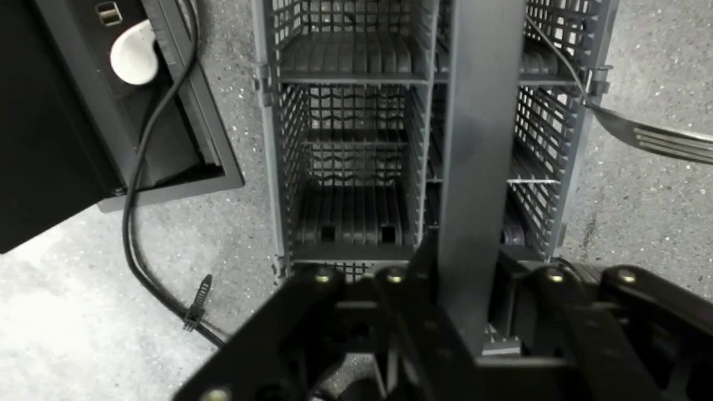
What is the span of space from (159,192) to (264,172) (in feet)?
0.307

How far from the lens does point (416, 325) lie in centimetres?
9.7

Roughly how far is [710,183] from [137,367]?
576 millimetres

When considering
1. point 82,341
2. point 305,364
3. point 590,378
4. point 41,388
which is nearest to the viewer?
point 590,378

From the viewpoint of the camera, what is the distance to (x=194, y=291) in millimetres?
462

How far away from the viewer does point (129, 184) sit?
40.4 cm

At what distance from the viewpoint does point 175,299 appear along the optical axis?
0.467 meters

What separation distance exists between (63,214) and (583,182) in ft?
1.385

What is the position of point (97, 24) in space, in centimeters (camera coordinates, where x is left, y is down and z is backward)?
(19.1, -13.0, -35.1)

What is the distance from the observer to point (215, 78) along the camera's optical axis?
363 mm

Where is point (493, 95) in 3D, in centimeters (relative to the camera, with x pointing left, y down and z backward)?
(-3.5, -2.7, -12.1)

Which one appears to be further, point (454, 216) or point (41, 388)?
point (41, 388)

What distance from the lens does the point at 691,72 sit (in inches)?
13.40

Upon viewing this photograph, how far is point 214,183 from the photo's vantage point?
15.83 inches

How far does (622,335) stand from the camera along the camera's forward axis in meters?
0.094

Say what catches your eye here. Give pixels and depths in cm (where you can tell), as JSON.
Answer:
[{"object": "fork", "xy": [646, 135]}, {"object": "handle", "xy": [482, 100], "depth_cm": 12.2}]

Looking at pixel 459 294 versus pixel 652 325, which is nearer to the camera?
pixel 652 325

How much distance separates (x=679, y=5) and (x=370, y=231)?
0.862ft
